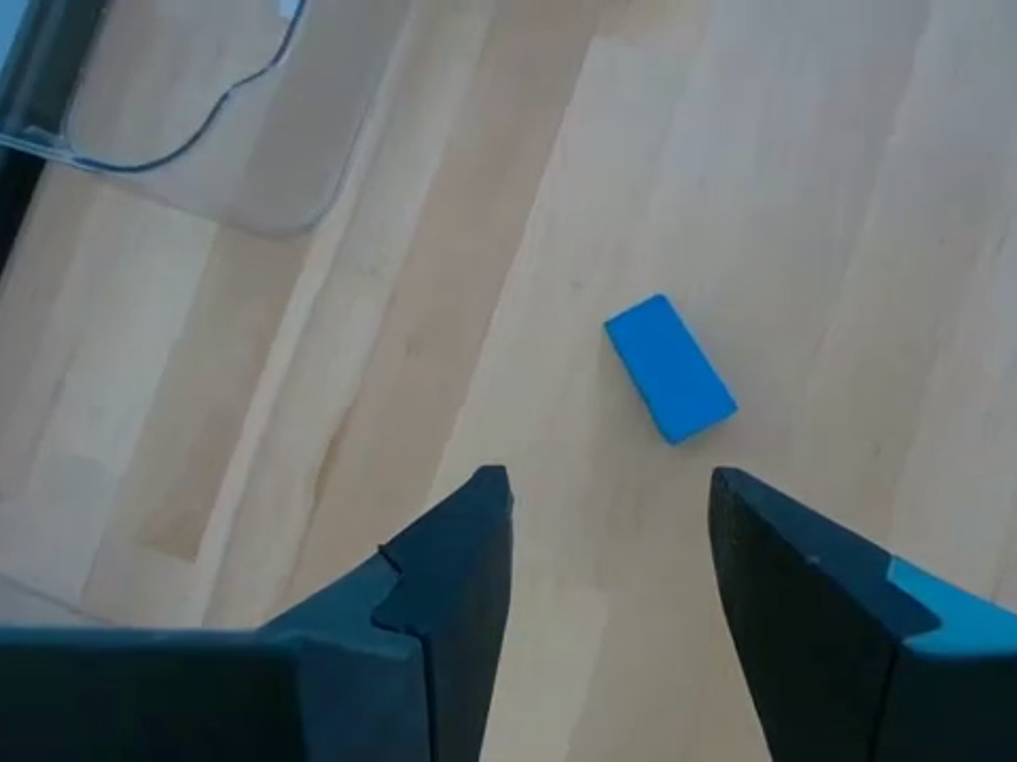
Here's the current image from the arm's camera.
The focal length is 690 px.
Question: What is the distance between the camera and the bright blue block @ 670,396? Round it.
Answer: 29 centimetres

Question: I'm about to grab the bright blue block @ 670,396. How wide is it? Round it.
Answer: 3 centimetres

